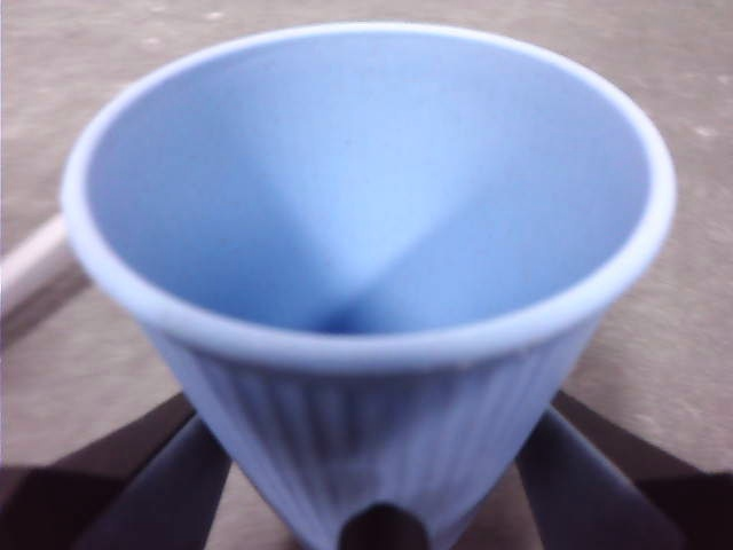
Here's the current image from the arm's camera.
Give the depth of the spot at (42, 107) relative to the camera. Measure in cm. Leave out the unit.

35.3

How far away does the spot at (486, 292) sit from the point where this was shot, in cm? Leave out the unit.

12.0

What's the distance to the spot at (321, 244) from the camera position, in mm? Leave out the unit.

129

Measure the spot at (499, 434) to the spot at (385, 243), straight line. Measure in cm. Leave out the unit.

6.6

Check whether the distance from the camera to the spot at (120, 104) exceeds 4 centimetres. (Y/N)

Y

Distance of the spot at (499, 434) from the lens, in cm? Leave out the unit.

7.3

